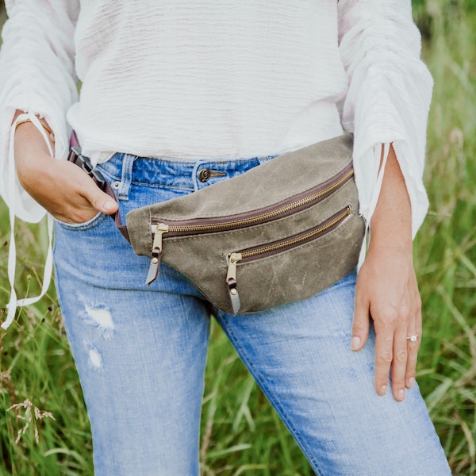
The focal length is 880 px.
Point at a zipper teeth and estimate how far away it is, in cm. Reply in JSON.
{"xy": [267, 214], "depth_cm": 100.4}
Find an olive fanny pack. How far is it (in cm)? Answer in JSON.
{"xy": [256, 229], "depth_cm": 100.6}
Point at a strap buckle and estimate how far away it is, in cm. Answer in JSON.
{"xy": [86, 166], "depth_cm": 108.2}
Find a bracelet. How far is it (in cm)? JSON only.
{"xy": [44, 127], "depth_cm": 113.7}
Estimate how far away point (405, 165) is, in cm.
106.4
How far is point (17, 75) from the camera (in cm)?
113.7
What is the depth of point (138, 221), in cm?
98.7
